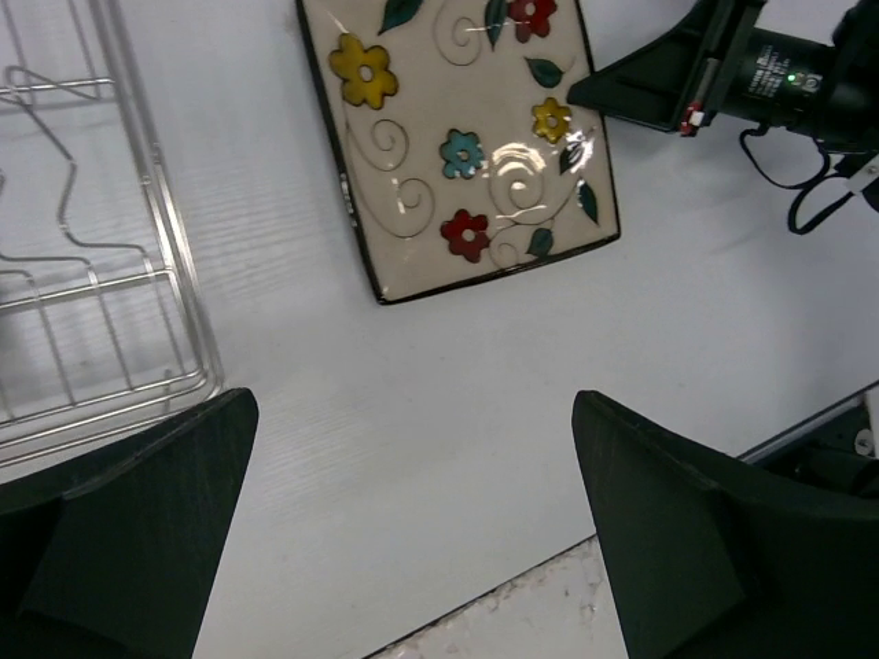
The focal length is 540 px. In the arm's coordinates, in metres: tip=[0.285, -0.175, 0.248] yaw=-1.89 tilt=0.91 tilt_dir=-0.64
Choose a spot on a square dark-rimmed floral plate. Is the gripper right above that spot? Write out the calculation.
Square dark-rimmed floral plate: at (477, 179)
Where the gripper would land: (299, 352)
Gap right in the image ≈ 0.122 m
Gap up in the image ≈ 0.124 m
Image right, in the arm's axes = (cos(yaw), sin(yaw)) = (cos(-1.89), sin(-1.89)) = (-0.314, -0.949)
Image up, in the arm's axes = (-sin(yaw), cos(yaw)) = (0.949, -0.314)
Move = gap right × image right + gap up × image up = 0.122 × (-0.314, -0.949) + 0.124 × (0.949, -0.314) = (0.079, -0.155) m
New position = tip + move = (0.285, -0.175) + (0.079, -0.155) = (0.364, -0.330) m
Distance to move = √(0.079² + (-0.155)²) = 0.174 m
Lined up (within 0.02 m)? 0.174 ≥ 0.02, so no
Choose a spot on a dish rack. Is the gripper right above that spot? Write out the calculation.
Dish rack: at (107, 349)
Where the gripper would land: (299, 352)
Gap right in the image ≈ -0.115 m
Gap up in the image ≈ 0.004 m
Image right, in the arm's axes = (cos(yaw), sin(yaw)) = (cos(-1.89), sin(-1.89)) = (-0.314, -0.949)
Image up, in the arm's axes = (-sin(yaw), cos(yaw)) = (0.949, -0.314)
Move = gap right × image right + gap up × image up = -0.115 × (-0.314, -0.949) + 0.004 × (0.949, -0.314) = (0.040, 0.108) m
New position = tip + move = (0.285, -0.175) + (0.040, 0.108) = (0.325, -0.067) m
Distance to move = √(0.040² + 0.108²) = 0.115 m
Lined up (within 0.02 m)? 0.115 ≥ 0.02, so no
